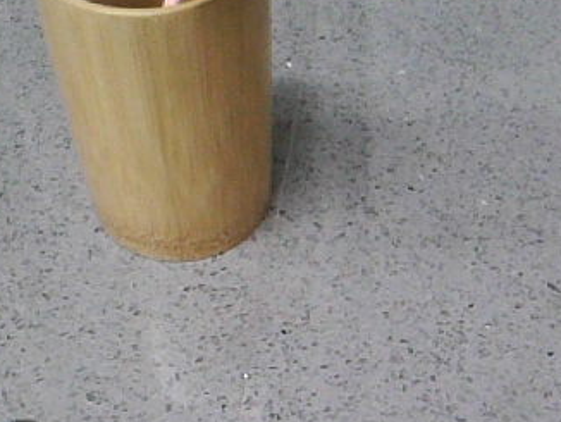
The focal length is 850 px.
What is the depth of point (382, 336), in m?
0.34
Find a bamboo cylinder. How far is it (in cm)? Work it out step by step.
Position in the image: (167, 86)
Edges: (55, 68), (268, 62)
Size in the image = √((268 - 55)² + (68 - 62)²) = 213 px
True size ≈ 7.3 cm
Distance from the camera = focal length · true size / size in the image = 850 · 7.3 / 213 = 29.1 cm
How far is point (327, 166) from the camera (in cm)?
39.9
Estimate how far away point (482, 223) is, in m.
0.38
